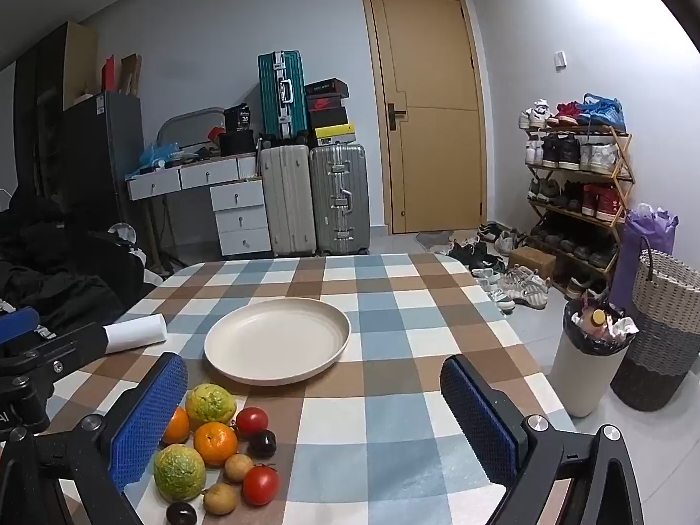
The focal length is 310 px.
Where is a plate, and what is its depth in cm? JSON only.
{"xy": [284, 341], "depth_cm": 44.0}
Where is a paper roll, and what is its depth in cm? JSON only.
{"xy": [142, 332], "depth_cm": 44.1}
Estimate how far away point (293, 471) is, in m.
0.239
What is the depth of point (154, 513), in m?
0.183
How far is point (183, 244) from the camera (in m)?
2.521
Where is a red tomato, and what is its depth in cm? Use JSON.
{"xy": [259, 487], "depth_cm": 20.2}
